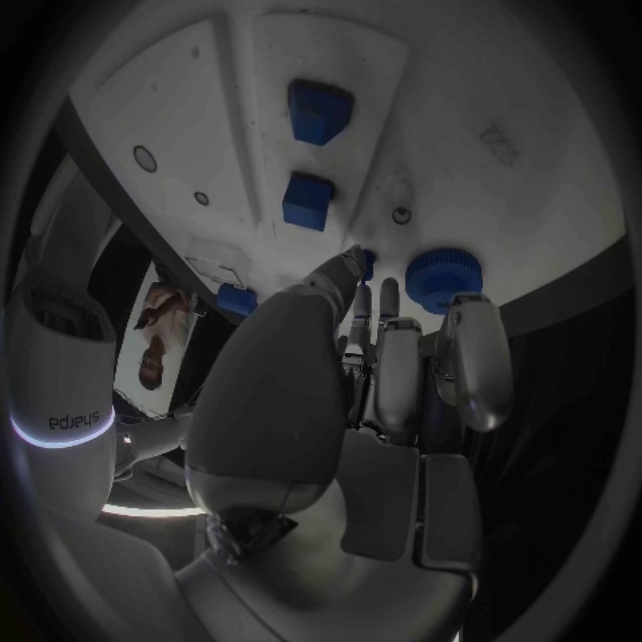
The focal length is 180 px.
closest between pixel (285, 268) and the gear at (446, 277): the gear at (446, 277)
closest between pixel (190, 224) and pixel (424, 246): pixel (424, 246)
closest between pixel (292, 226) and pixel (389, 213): pixel (389, 213)
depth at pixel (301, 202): 7.5 centimeters
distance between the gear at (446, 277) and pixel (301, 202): 9.2 centimeters
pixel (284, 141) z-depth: 6.2 centimeters
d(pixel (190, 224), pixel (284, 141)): 13.5 centimeters
